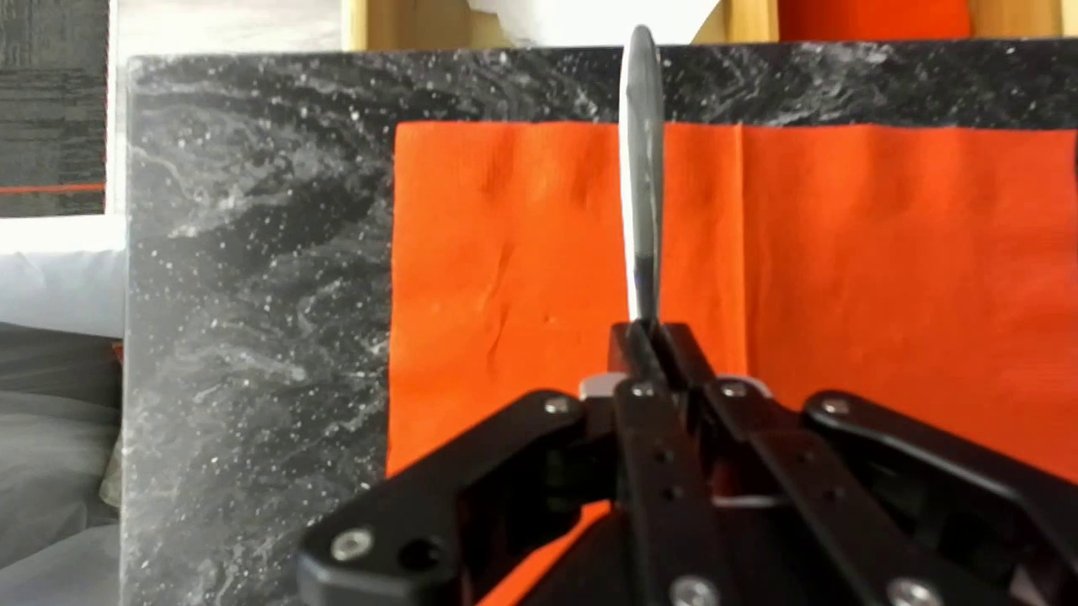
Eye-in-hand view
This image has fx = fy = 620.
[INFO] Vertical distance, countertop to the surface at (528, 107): 0.000 metres
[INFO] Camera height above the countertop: 0.216 metres
